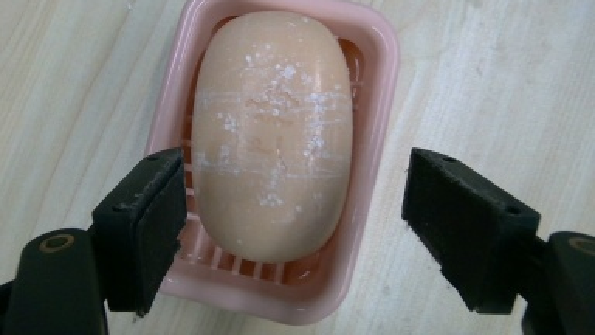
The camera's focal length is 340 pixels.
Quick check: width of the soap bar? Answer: 5.4 cm
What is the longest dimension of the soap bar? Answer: 8.9 cm
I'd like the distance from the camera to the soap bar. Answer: 11.0 cm
